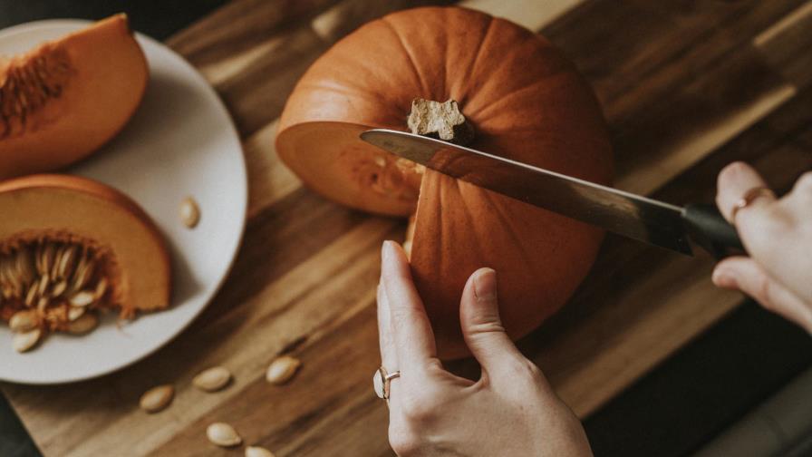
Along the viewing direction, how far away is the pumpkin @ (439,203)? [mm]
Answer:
approx. 574 mm
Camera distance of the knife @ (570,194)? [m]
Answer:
approx. 0.561 m
